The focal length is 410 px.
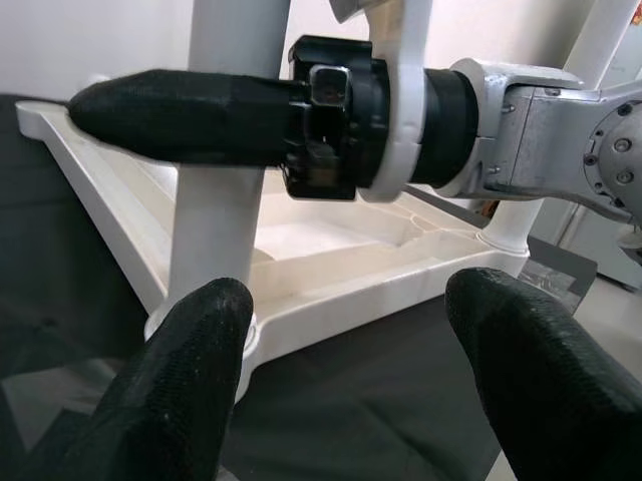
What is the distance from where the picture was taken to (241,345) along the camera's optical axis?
9.3 centimetres

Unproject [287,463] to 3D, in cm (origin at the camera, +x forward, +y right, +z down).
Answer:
(19.2, -1.7, 10.5)

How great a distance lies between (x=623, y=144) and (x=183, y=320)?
0.551 ft

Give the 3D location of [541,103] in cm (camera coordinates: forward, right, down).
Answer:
(15.2, 8.1, -5.1)

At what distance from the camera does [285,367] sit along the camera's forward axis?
24.8cm

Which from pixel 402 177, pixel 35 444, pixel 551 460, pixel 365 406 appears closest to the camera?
pixel 551 460

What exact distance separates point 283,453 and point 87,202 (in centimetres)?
26.3

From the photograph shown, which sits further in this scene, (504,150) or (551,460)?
(504,150)

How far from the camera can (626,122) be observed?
0.496 ft

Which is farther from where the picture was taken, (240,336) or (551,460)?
(240,336)

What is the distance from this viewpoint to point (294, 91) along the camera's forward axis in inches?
5.11

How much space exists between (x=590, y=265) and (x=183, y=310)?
0.626 m

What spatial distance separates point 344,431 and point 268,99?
0.172 m

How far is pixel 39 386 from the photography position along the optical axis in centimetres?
19.8

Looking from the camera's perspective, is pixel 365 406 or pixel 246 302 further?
pixel 365 406

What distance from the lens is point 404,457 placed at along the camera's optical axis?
21.1 centimetres

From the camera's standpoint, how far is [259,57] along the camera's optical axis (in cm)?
14.2

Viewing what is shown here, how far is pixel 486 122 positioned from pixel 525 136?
0.019m

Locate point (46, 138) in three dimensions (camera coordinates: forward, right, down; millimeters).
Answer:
(451, -308, -113)

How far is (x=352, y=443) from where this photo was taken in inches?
8.29

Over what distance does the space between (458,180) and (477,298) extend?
0.083 m

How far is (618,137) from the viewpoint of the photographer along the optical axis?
153 mm

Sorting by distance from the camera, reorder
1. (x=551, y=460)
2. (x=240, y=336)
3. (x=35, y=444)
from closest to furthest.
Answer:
(x=551, y=460) → (x=240, y=336) → (x=35, y=444)
